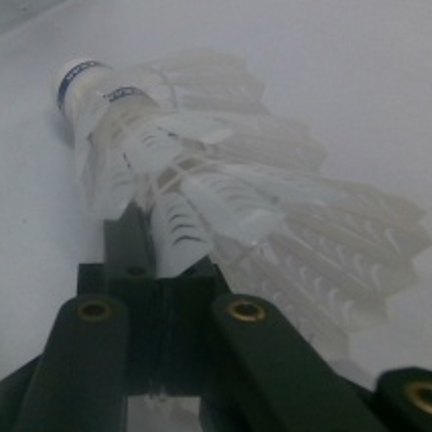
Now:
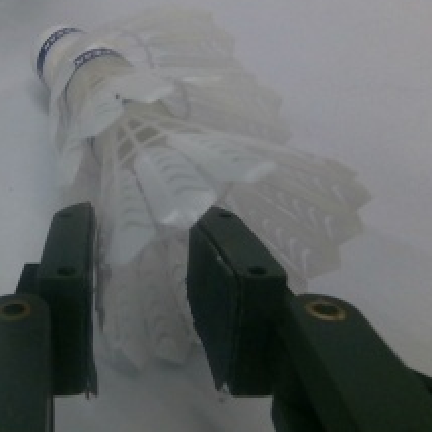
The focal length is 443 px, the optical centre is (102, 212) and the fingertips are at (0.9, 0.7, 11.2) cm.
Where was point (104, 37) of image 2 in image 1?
[131, 74]
